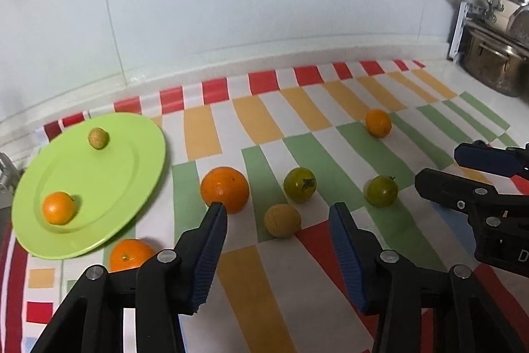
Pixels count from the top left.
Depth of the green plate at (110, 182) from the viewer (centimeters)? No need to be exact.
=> Its depth is about 23 centimeters.
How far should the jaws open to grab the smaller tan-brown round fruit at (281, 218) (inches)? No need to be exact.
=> The smaller tan-brown round fruit at (281, 218): about 1 inch.
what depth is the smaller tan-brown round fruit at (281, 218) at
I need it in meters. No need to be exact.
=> That's 0.19 meters.
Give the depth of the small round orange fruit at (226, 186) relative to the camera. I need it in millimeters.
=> 194 millimeters or so.
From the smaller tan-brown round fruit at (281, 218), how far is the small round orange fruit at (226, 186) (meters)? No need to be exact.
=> Somewhere around 0.05 meters.
